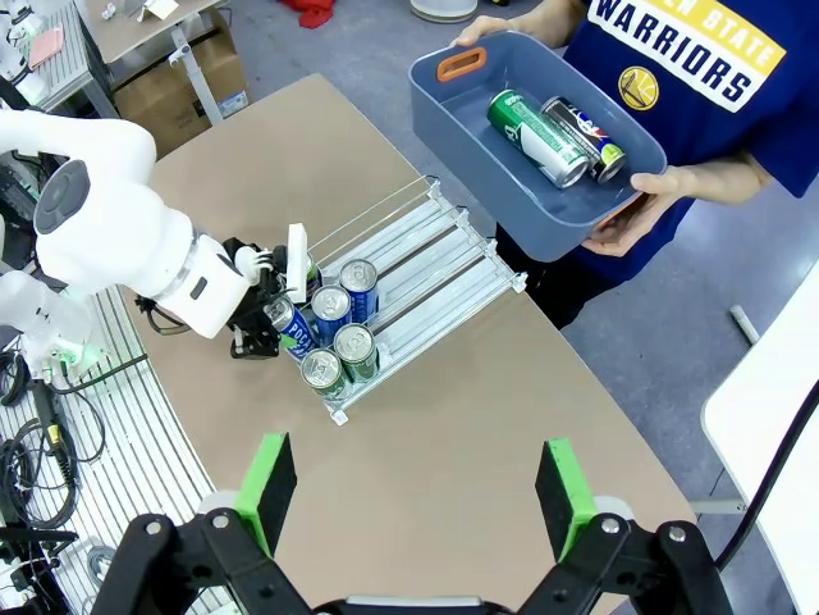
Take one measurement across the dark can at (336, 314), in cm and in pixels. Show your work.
True size ≈ 4.7 cm
Endpoints: (315, 316), (350, 313)
Size in the image = √((350 − 315)² + (316 − 313)²) = 35 px
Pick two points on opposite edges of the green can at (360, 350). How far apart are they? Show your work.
True size ≈ 4.8 cm
Endpoints: (341, 360), (376, 343)
Size in the image = √((376 − 341)² + (360 − 343)²) = 39 px
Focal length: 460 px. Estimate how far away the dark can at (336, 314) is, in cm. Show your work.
Distance = focal length × true size / size in the image = 460 × 4.7 / 35 = 61.8 cm
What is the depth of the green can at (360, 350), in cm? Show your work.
Distance = focal length × true size / size in the image = 460 × 4.8 / 39 = 56.6 cm
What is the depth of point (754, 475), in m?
0.643
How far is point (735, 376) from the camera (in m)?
0.706
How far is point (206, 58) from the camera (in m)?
1.686
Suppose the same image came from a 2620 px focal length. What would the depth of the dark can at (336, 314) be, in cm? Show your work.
Distance = focal length × true size / size in the image = 2620 × 4.7 / 35 = 351.8 cm
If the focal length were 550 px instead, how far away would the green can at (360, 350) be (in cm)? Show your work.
Distance = focal length × true size / size in the image = 550 × 4.8 / 39 = 67.7 cm
